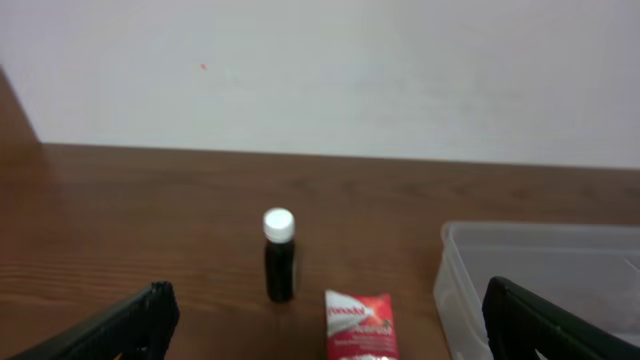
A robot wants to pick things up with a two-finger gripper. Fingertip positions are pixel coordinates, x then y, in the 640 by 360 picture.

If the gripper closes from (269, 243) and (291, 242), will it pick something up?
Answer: No

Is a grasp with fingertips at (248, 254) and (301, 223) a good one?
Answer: Yes

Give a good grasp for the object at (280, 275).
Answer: [[255, 244], [304, 241]]

